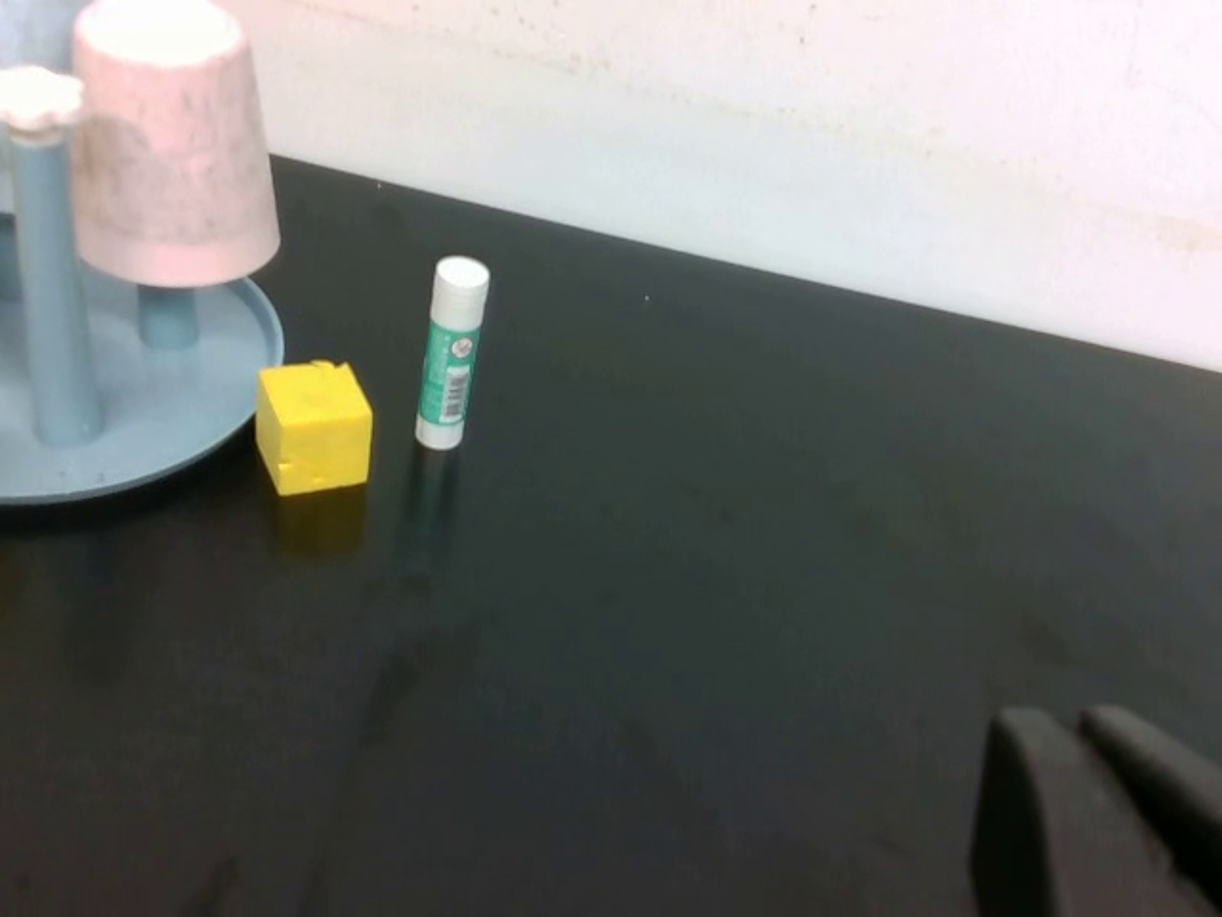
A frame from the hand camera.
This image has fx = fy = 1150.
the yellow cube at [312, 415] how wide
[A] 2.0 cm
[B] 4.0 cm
[B]
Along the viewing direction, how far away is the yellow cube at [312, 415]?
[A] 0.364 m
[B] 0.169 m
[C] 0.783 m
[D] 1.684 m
[A]
